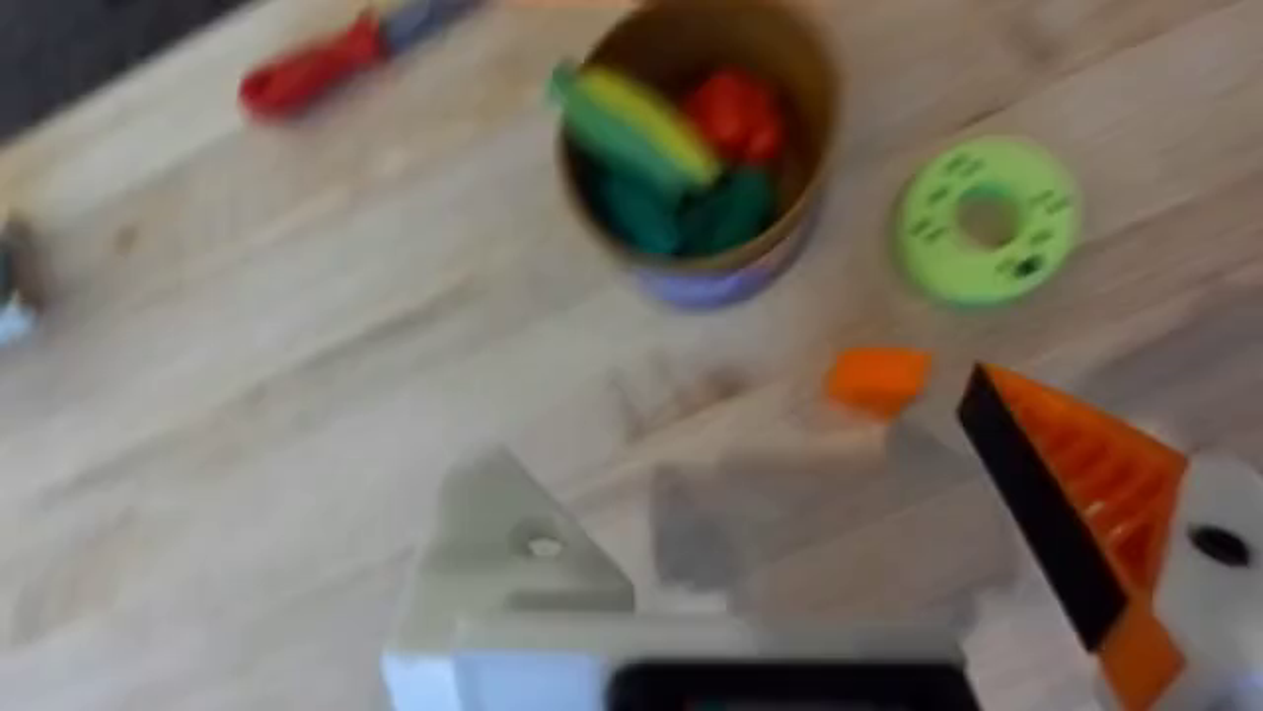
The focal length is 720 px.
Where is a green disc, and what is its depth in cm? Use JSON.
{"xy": [997, 178], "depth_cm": 38.9}
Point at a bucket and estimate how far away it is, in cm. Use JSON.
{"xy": [681, 38], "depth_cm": 38.0}
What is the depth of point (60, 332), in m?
0.531
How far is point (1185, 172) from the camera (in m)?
0.388
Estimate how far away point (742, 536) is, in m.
0.404
